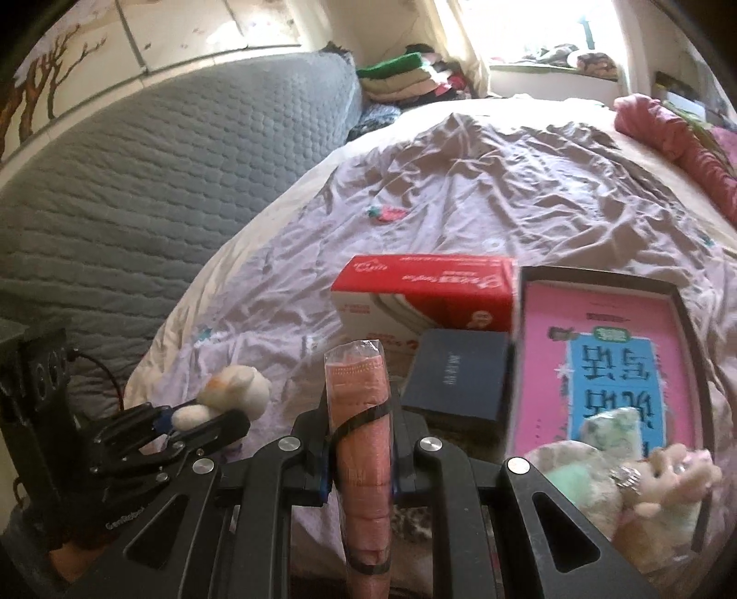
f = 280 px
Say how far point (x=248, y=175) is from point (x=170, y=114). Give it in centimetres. 32.8 cm
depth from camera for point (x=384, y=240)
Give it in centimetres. 46.4 cm
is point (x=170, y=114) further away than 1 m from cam No
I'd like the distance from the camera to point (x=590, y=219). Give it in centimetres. 33.4 cm
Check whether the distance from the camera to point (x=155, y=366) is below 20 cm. No
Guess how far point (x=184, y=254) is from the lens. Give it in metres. 0.570 m
